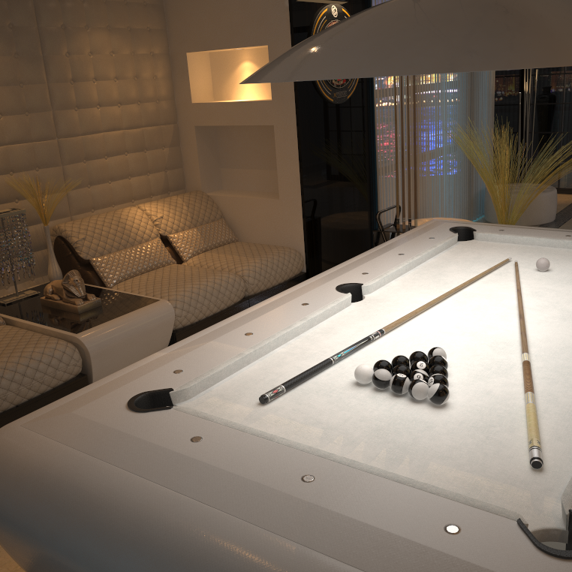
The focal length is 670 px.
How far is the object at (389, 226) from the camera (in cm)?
489.4
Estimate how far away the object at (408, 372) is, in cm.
188.8
